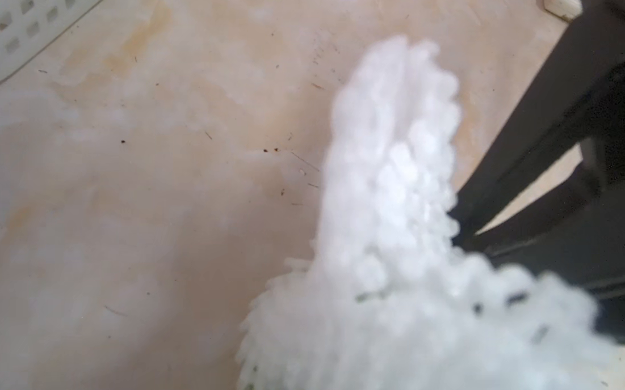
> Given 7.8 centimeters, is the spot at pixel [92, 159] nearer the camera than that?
nope
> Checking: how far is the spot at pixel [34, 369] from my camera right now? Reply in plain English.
Its depth is about 13.9 centimeters.
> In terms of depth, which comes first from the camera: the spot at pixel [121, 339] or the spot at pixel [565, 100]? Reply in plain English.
That's the spot at pixel [565, 100].
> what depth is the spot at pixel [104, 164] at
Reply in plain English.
Looks like 17.5 centimeters.
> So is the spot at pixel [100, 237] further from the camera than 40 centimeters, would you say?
nope
